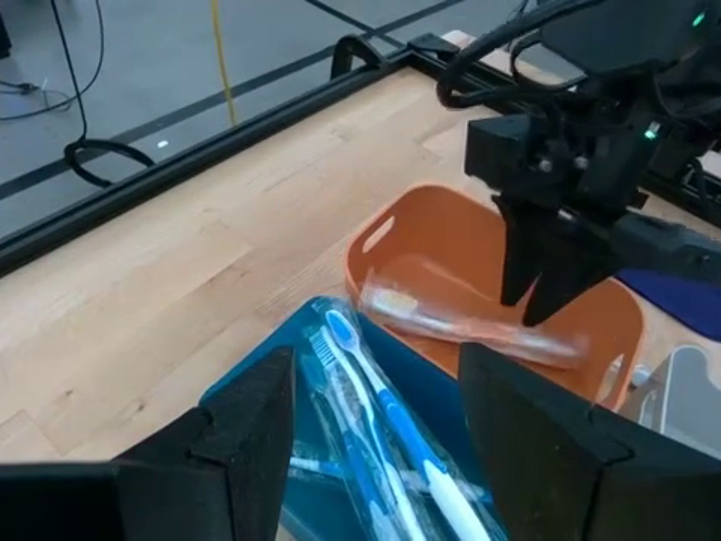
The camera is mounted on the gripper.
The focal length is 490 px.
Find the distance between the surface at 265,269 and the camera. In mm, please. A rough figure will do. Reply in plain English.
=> 421 millimeters, roughly.
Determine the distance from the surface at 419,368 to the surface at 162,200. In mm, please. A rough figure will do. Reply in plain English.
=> Roughly 288 millimeters in a straight line.
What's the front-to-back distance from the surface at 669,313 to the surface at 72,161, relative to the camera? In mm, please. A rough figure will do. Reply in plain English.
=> Roughly 1017 millimeters farther from the camera.
